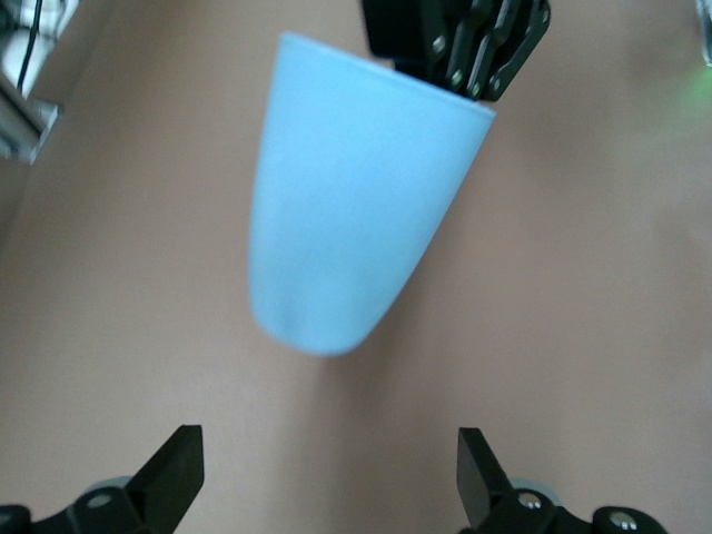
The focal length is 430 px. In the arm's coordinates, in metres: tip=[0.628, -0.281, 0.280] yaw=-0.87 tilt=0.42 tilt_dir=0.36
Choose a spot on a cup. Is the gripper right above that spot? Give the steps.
Cup: pixel (350, 213)
Going straight down, the gripper lands at: (310, 419)
Offset right in the image ≈ 0.007 m
Offset up in the image ≈ 0.091 m
Image right, in the arm's axes = (cos(yaw), sin(yaw)) = (cos(-0.87), sin(-0.87)) = (0.645, -0.764)
Image up, in the arm's axes = (-sin(yaw), cos(yaw)) = (0.764, 0.645)
Move = offset right × image right + offset up × image up = 0.007 × (0.645, -0.764) + 0.091 × (0.764, 0.645) = (0.074, 0.053) m
Goal = tip + move = (0.628, -0.281) + (0.074, 0.053) = (0.702, -0.228) m
Length of the move = √(0.074² + 0.053²) = 0.091 m
Lined up (within 0.02 m)? 0.091 ≥ 0.02, so no
